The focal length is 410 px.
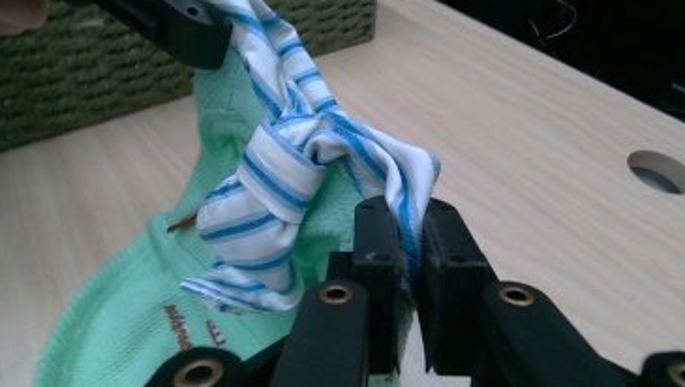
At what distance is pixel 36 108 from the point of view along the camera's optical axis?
293mm

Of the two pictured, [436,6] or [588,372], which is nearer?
[588,372]

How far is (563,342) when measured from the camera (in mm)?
55

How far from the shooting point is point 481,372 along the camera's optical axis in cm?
7.1

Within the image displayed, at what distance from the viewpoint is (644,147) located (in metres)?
0.322

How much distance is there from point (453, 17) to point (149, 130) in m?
0.362

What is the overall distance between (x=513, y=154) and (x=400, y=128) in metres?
0.090

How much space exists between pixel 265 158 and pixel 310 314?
46 millimetres

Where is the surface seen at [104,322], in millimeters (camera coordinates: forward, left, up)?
(207, 118, -64)

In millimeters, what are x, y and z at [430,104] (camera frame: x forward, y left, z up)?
(355, -78, 78)

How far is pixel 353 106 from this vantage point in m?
0.349

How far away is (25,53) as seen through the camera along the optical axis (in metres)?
0.272

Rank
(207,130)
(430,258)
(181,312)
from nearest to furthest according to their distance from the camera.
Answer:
(430,258) < (207,130) < (181,312)

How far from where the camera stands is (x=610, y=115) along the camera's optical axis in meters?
0.352

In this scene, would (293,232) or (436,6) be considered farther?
(436,6)

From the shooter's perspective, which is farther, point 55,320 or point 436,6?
point 436,6

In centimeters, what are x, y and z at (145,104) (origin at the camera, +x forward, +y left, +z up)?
(33.4, 15.7, 7.1)

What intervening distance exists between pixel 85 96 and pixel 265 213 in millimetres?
274

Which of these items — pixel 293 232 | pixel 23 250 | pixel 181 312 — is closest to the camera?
pixel 293 232

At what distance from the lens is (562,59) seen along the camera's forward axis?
139.6 cm

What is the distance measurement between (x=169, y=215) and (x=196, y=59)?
15.1cm

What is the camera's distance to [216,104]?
0.462ft

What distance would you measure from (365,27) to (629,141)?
26.7 cm
